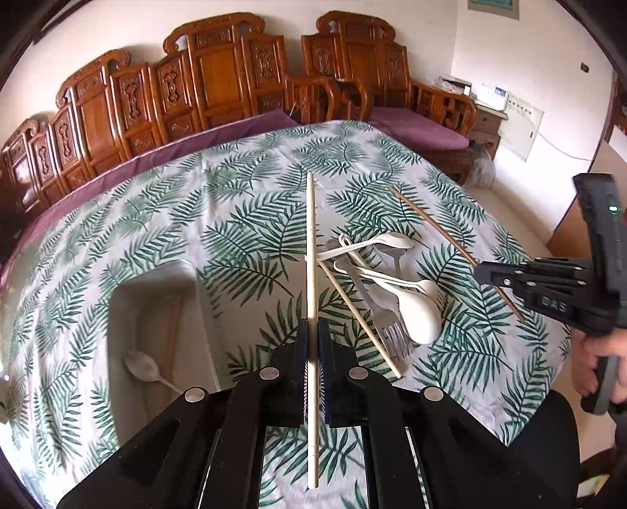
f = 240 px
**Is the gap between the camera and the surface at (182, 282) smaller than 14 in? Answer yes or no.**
Yes

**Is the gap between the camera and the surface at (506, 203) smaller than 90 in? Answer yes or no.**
Yes

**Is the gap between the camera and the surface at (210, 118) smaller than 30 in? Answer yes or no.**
No

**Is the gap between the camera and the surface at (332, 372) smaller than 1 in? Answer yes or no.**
No

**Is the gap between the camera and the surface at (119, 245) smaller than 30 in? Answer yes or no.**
Yes

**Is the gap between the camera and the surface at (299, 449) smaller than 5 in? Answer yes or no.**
No

